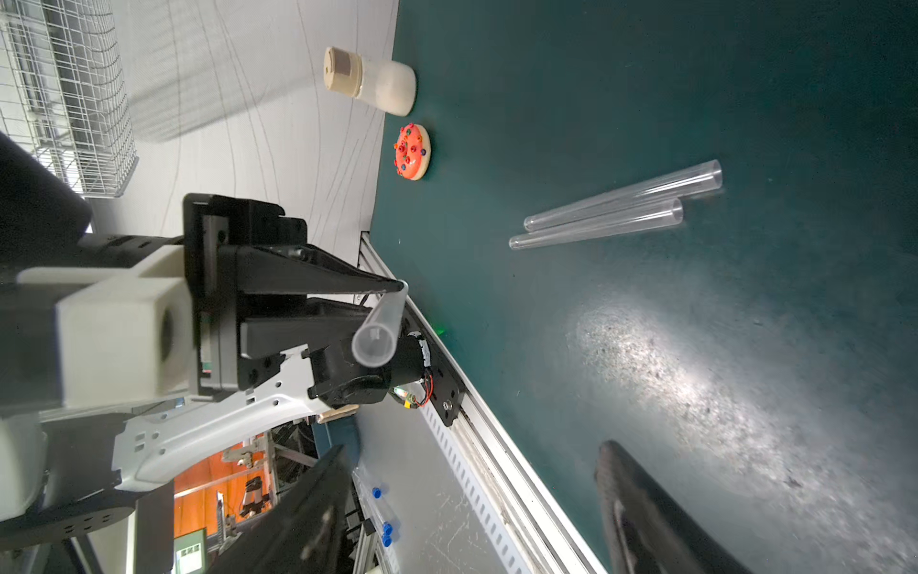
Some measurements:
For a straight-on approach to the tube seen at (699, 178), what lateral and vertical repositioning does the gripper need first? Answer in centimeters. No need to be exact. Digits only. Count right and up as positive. [13, 5]
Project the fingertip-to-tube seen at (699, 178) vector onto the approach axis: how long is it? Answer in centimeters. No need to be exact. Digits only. 14
